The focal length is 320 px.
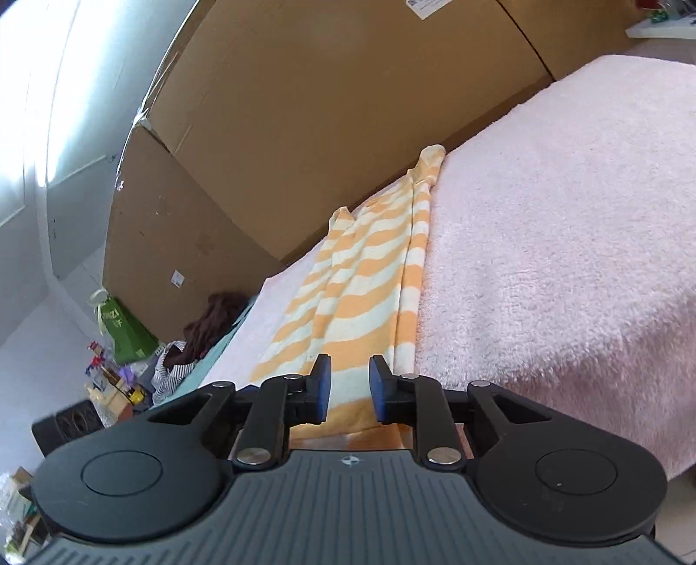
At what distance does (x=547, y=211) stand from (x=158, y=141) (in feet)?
2.603

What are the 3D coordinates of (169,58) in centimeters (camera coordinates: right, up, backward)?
(-37.9, 47.2, -47.0)

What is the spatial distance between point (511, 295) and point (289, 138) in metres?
0.506

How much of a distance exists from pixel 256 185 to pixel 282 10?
1.146 ft

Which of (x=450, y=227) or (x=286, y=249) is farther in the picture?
(x=286, y=249)

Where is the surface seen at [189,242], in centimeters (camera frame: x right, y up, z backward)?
(-45.2, 12.0, -81.7)

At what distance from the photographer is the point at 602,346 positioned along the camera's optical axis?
0.287ft

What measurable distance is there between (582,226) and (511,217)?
62 millimetres

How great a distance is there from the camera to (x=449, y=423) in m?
0.070

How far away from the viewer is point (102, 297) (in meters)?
1.238

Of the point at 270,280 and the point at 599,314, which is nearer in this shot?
the point at 599,314

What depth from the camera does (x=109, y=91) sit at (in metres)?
1.100

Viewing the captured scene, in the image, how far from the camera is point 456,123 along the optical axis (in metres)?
0.442

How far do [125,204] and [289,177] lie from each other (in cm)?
60.2

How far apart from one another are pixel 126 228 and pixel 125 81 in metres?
1.053

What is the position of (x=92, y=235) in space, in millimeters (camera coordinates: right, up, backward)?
(-1738, 335, -1642)

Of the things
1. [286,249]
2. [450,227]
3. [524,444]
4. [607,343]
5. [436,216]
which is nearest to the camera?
[524,444]

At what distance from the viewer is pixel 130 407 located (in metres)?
1.267

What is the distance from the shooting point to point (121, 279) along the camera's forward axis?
1.086 meters

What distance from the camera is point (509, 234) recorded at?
178mm

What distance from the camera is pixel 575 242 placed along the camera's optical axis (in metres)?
0.127

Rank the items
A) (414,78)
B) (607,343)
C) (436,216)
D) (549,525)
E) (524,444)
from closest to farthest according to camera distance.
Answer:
(549,525) < (524,444) < (607,343) < (436,216) < (414,78)

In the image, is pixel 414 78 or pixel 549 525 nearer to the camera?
pixel 549 525
